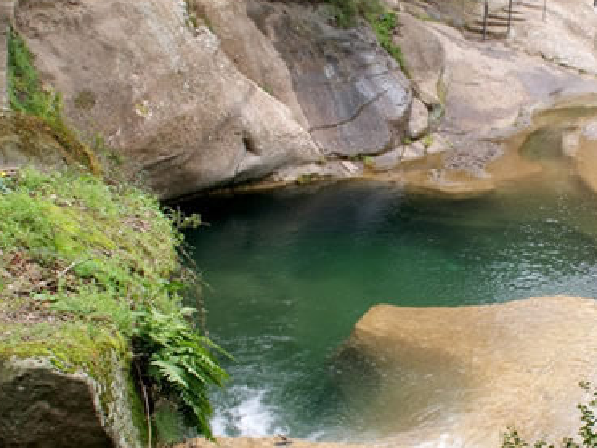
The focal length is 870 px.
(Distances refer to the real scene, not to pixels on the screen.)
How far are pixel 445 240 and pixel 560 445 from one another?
5.60 metres

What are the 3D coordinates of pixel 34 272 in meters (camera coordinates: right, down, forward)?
(-1.48, 0.26, 4.99)

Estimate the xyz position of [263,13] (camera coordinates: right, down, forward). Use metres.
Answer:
(-0.65, -3.99, 16.22)

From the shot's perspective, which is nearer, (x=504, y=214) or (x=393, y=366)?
(x=393, y=366)

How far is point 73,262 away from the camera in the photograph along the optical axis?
5.17 m

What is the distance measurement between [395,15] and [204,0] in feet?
18.8

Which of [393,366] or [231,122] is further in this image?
[231,122]

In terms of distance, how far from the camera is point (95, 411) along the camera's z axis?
408 cm

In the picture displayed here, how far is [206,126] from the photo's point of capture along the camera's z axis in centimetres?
1358

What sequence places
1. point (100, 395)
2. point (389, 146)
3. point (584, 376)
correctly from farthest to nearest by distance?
point (389, 146)
point (584, 376)
point (100, 395)

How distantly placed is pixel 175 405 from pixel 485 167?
1234cm

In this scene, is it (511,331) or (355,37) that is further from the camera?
(355,37)

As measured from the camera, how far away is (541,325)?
33.7 feet

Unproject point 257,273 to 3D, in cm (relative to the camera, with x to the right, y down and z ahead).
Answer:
(-54, 65, 1184)

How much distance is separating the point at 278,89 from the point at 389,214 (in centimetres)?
324

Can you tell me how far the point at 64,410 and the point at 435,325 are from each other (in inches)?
273

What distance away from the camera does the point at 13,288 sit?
477 centimetres

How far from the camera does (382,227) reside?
13.7 meters

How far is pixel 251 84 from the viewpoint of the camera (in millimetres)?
14804

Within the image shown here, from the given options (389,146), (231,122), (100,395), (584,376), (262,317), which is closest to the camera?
(100,395)

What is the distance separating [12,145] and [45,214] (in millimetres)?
1297

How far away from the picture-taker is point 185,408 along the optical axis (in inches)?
199

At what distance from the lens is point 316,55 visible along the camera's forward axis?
16622mm
